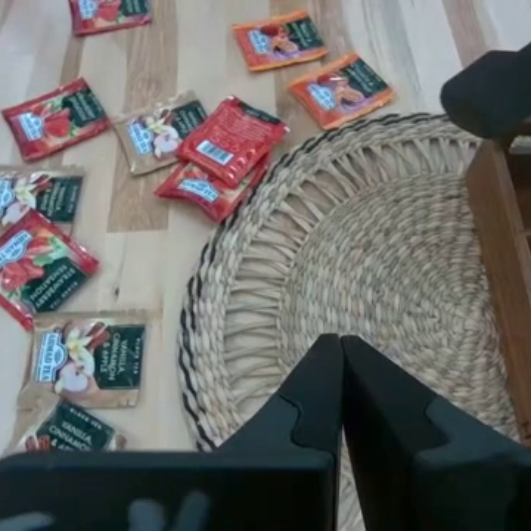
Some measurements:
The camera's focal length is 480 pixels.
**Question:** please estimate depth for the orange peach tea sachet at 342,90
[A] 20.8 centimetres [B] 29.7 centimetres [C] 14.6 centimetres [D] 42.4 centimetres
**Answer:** D

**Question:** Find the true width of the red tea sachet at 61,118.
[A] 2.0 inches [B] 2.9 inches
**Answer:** B

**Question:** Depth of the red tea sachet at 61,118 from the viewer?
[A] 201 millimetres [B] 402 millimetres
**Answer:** B

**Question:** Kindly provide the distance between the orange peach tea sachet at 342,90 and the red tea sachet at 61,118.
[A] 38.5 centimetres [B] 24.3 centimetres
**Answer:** B

